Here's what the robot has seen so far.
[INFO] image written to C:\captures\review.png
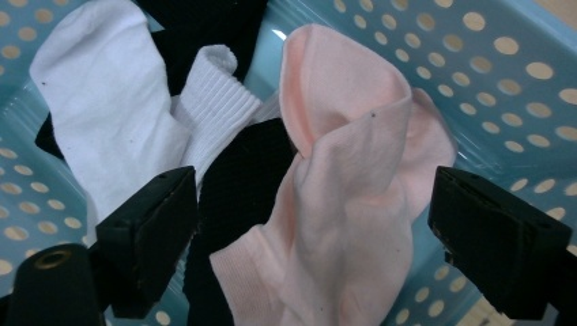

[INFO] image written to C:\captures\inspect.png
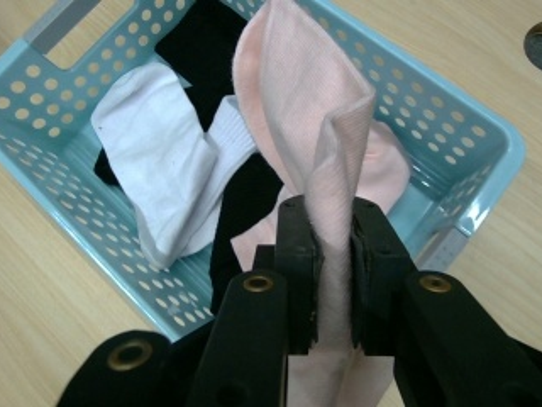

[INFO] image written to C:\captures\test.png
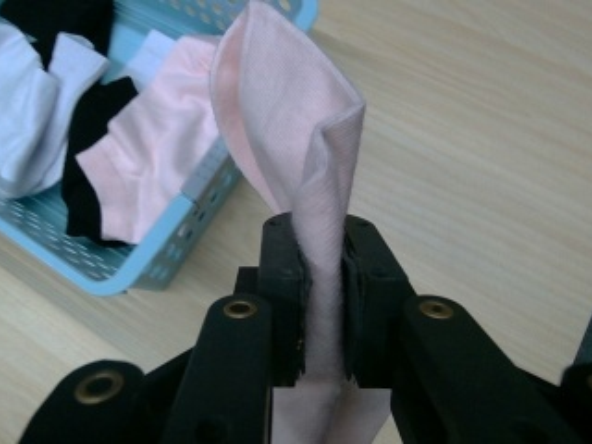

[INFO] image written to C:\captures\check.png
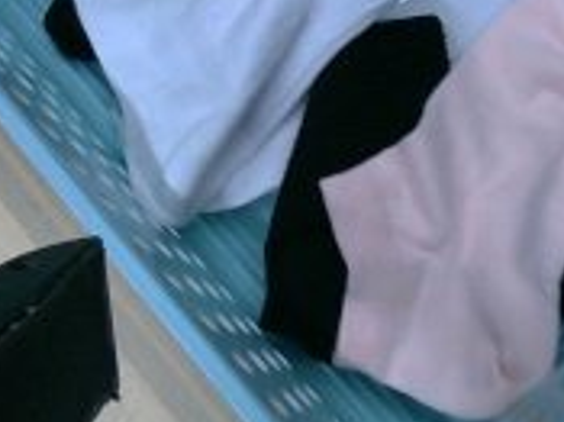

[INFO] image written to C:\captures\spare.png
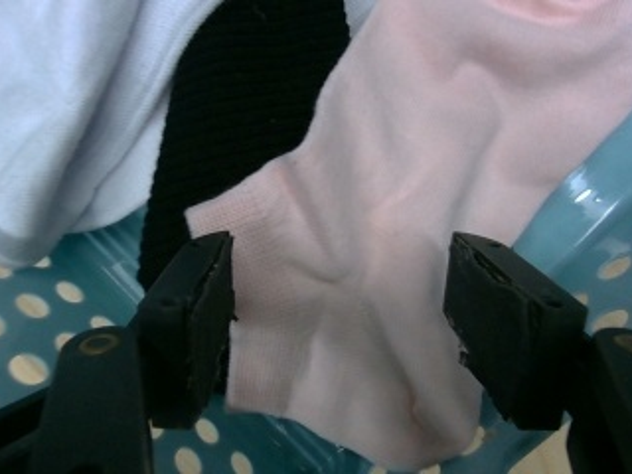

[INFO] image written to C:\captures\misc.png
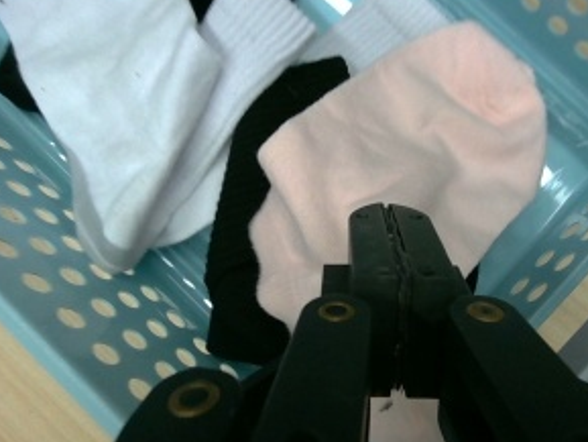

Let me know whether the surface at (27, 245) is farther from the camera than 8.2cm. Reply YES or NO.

YES

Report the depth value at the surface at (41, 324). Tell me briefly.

About 13.0cm from the camera.

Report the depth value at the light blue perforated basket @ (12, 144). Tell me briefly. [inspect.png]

Maybe 26.0cm.

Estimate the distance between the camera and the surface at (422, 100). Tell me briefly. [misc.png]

Close to 14.0cm.

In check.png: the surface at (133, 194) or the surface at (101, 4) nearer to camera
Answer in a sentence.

It looks like the surface at (133, 194) is nearer.

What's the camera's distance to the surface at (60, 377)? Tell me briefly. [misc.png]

Roughly 12.5cm from the viewpoint.

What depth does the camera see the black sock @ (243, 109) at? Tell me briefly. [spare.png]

11.2cm.

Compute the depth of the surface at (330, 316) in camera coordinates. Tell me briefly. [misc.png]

7.1cm.

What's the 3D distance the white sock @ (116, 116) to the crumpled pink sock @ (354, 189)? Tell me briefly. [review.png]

Roughly 13.9cm.

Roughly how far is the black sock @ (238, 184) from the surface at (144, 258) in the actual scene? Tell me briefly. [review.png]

8.7cm or so.

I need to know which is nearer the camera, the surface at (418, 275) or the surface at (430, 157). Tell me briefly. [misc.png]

The surface at (418, 275), it seems.

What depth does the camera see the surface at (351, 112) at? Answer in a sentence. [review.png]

It's roughly 14.3cm from the lens.

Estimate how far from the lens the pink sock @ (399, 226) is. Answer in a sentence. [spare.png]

Its depth is about 11.8cm.

